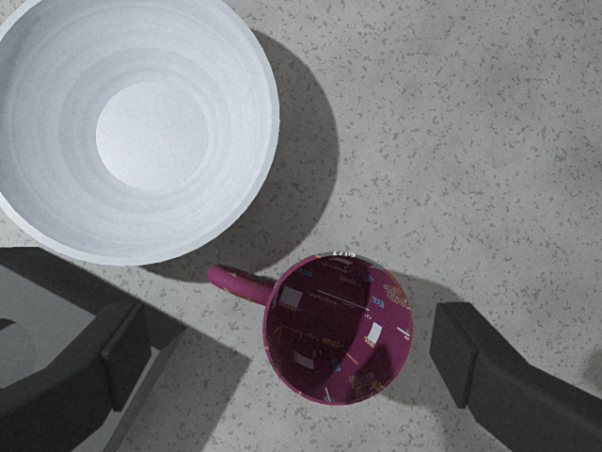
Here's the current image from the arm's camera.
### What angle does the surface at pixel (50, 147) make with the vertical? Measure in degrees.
51 degrees

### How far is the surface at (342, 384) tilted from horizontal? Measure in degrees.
87 degrees

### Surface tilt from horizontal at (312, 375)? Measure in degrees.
85 degrees

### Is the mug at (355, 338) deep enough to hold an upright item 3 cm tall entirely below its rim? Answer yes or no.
yes

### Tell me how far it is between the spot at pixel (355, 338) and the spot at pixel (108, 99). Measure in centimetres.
22 cm

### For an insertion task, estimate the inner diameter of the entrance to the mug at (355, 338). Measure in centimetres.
7 cm

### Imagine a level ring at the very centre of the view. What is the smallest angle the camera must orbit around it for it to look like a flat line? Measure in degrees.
85 degrees

